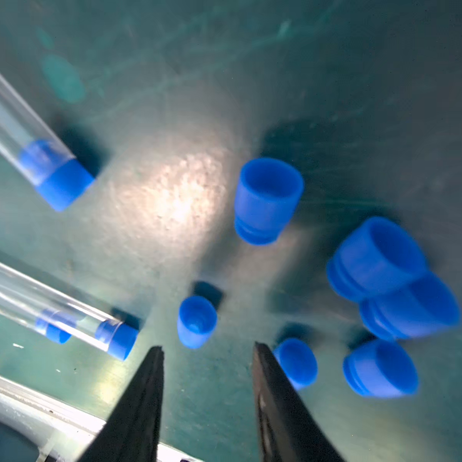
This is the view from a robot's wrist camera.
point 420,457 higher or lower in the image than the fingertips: lower
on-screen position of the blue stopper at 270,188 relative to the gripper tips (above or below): above
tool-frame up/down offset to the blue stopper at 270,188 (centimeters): 6.7 up
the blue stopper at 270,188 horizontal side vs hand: right
